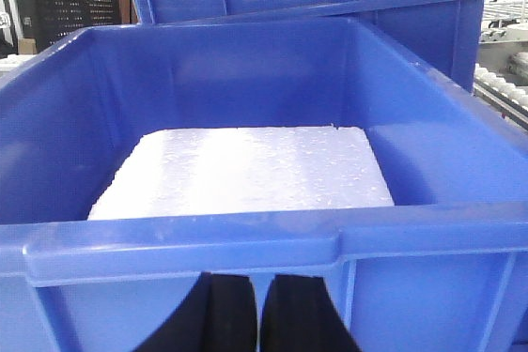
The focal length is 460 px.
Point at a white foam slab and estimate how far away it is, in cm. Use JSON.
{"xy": [185, 171], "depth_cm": 43.2}
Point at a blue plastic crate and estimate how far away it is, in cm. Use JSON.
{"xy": [431, 276], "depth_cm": 21.0}
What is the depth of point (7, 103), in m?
0.362
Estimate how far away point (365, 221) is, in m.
0.182
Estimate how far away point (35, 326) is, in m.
0.212
